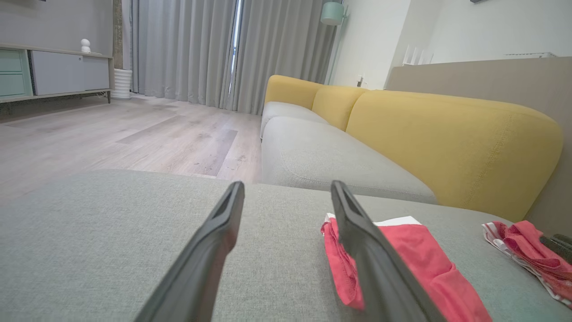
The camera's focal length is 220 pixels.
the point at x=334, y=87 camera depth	219 centimetres
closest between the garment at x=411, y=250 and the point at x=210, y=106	The garment at x=411, y=250
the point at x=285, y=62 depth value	339 centimetres
